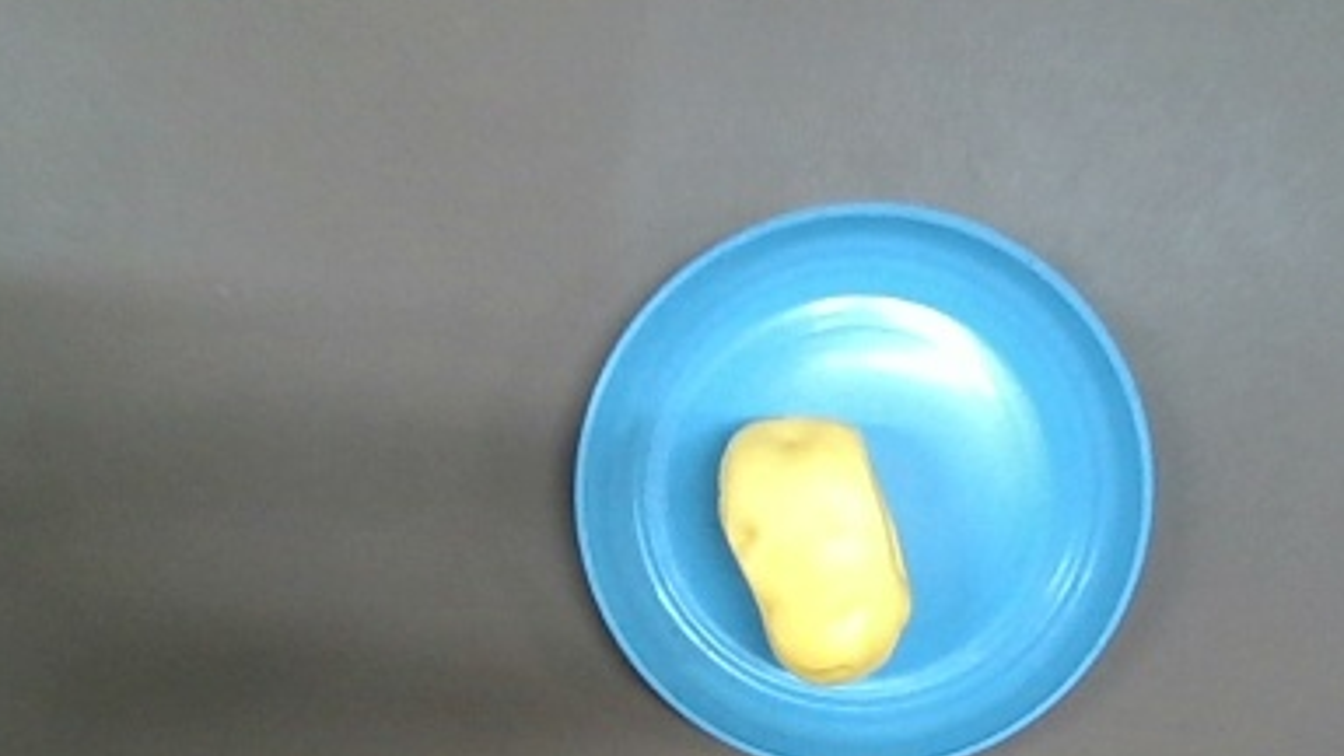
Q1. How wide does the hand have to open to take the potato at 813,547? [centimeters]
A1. That'd be about 5.0 centimeters.

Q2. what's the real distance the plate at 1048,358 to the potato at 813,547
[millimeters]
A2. That's roughly 103 millimeters.

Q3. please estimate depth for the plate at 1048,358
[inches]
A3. Its depth is about 17.9 inches.

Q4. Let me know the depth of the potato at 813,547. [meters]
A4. The camera is 0.436 meters from the potato at 813,547.

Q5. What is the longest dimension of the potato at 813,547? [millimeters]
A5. Around 89 millimeters, longest side.

